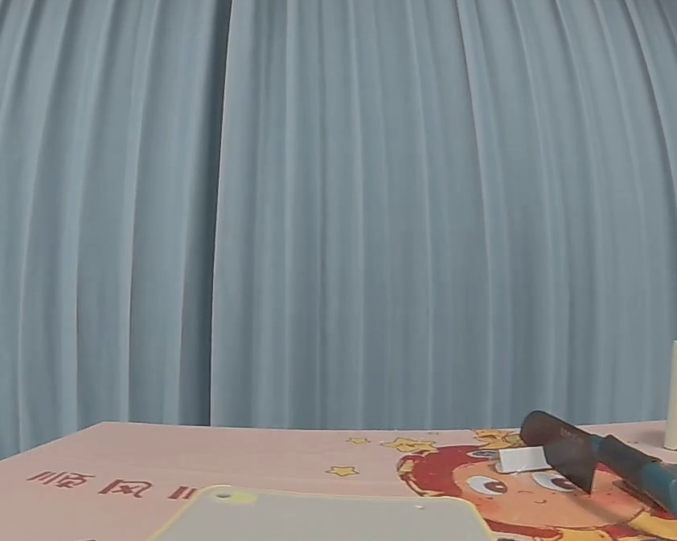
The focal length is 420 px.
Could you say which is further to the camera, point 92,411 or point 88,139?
point 88,139

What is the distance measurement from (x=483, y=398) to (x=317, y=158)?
85.9 centimetres

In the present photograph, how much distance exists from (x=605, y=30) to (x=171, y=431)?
6.368 feet

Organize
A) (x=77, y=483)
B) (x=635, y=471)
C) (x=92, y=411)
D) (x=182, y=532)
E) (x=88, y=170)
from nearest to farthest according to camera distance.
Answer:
(x=182, y=532), (x=635, y=471), (x=77, y=483), (x=92, y=411), (x=88, y=170)

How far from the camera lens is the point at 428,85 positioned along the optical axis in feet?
4.363

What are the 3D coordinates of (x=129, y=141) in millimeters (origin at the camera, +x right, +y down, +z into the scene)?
(-655, -435, 1226)

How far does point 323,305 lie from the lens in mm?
1209

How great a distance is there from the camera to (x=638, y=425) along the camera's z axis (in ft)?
2.150

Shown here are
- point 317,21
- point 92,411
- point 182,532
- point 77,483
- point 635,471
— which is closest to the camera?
point 182,532

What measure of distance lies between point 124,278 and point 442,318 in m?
0.943

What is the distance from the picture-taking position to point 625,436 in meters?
0.579

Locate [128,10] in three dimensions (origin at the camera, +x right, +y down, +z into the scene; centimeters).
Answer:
(-74.5, -101.2, 134.3)

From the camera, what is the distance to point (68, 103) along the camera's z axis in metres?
1.268

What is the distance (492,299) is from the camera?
47.13 inches

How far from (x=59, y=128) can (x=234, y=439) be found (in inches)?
51.58

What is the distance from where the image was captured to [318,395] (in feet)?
3.854

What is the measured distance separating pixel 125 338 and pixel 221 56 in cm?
97.2

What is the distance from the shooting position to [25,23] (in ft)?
4.290

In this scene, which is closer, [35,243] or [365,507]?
[365,507]

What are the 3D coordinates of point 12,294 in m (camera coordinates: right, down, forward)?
(-1.087, 0.042, 1.143)

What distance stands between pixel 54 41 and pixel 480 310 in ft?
5.867

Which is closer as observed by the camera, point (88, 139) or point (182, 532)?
point (182, 532)

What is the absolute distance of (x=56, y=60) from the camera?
127.1 centimetres
